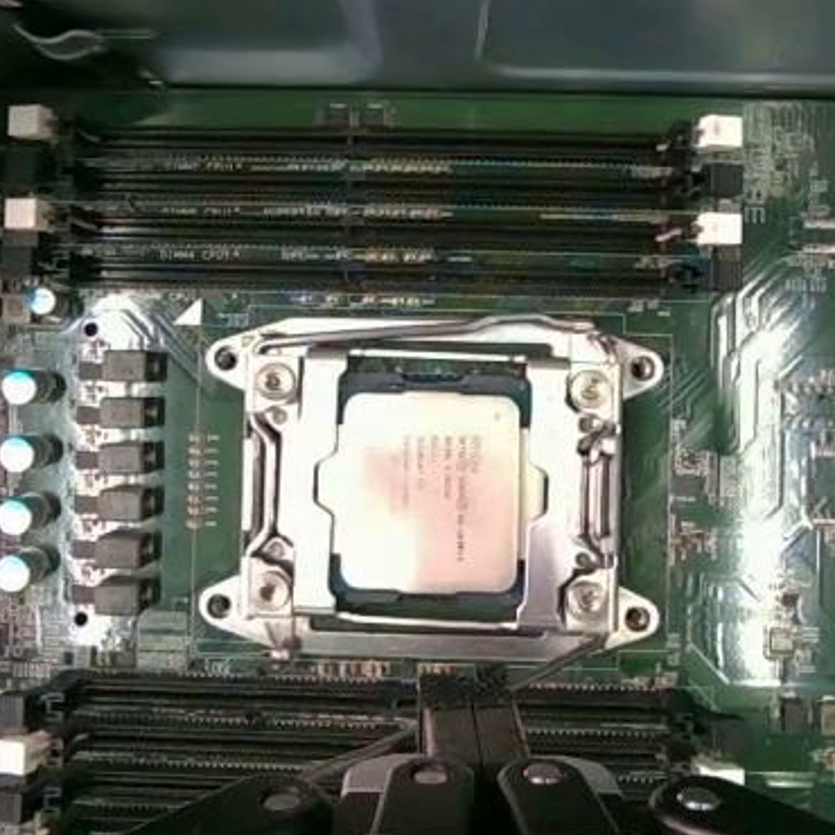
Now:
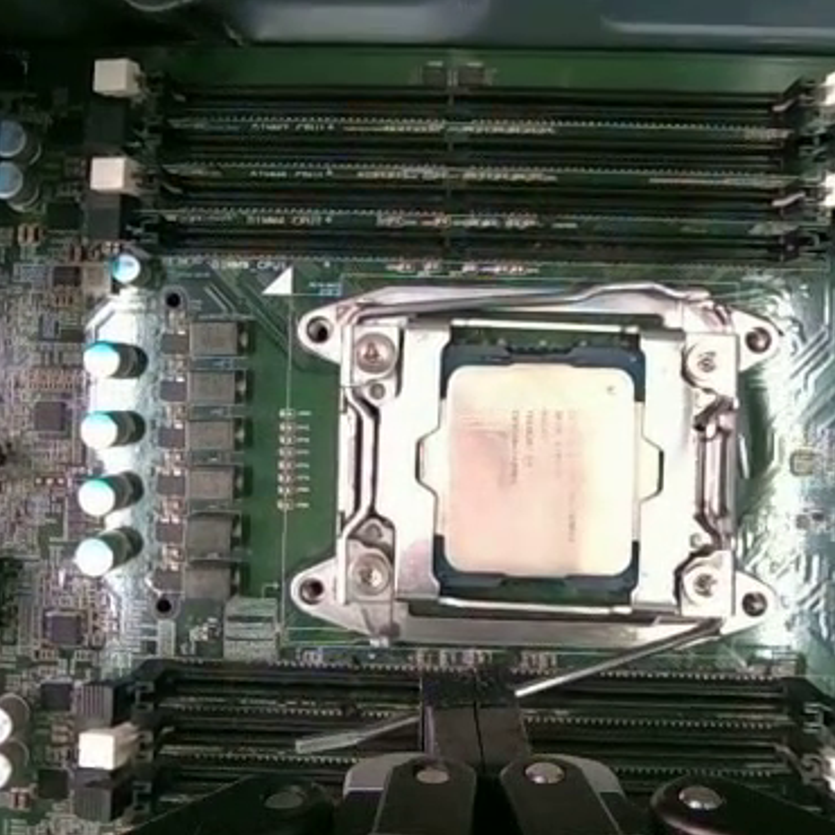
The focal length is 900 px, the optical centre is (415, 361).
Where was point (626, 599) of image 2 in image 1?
[513, 614]
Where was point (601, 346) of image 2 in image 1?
[492, 374]
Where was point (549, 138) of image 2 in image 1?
[444, 177]
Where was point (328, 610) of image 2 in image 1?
[234, 624]
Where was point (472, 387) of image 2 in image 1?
[368, 413]
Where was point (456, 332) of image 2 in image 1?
[354, 361]
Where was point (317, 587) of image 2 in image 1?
[224, 602]
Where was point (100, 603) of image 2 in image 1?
[21, 617]
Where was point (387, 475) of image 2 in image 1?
[287, 496]
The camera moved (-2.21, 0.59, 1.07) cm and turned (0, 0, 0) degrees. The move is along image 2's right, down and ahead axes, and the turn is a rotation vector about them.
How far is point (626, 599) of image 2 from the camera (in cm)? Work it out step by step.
Same point in image 1: (513, 614)
Lens distortion: small
With the camera's turn undone = (513, 614) rotated by (0, 0, 0) degrees = (513, 614)
Disparity in x = 513 - 626 = -113 px
Pixels from centre = 513 - 415 = 98 px
Depth = (focal length * move right - pixels from centre * move ahead) / disparity = (900 * (-2.21) - 98 * 1.07) / (-113) = (-1989 - 104.86) / (-113) = -2093.86 / (-113) = 18.5 cm
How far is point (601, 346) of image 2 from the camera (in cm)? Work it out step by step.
Same point in image 1: (492, 374)
Lens distortion: small
With the camera's turn undone = (492, 374) rotated by (0, 0, 0) degrees = (492, 374)
Disparity in x = 492 - 601 = -109 px
Pixels from centre = 492 - 415 = 77 px
Depth = (focal length * move right - pixels from centre * move ahead) / disparity = (900 * (-2.21) - 77 * 1.07) / (-109) = (-1989 - 82.39) / (-109) = -2071.39 / (-109) = 19.0 cm
